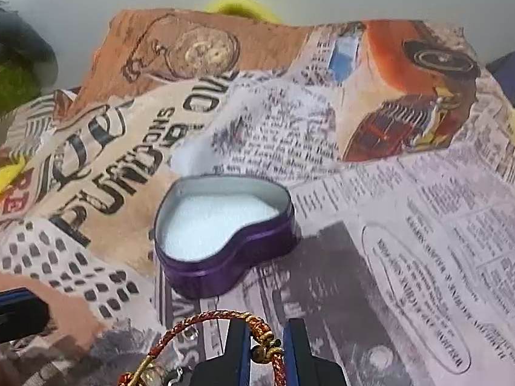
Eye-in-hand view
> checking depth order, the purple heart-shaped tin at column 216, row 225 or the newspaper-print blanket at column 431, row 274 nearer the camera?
the newspaper-print blanket
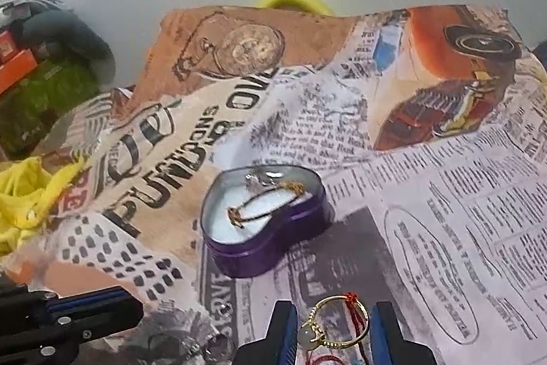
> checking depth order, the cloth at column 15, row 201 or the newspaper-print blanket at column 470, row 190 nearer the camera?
the newspaper-print blanket
